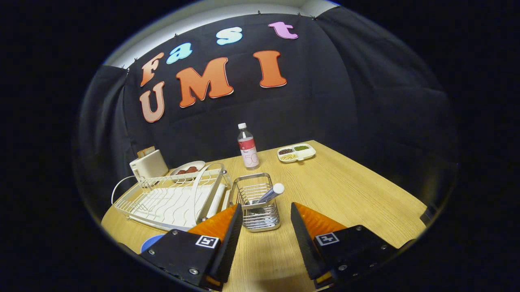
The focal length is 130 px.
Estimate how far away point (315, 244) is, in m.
0.06
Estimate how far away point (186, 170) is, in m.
0.58
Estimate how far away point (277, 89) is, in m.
0.64
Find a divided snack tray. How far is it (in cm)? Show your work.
Location: (302, 154)
Opposite edges: (277, 157), (314, 148)
Span in the image = sqrt((314 - 277)^2 + (157 - 148)^2) = 38 px
True span ≈ 15.3 cm
Distance from the camera = focal length * true span / span in the image = 130 * 15.3 / 38 = 52.3 cm
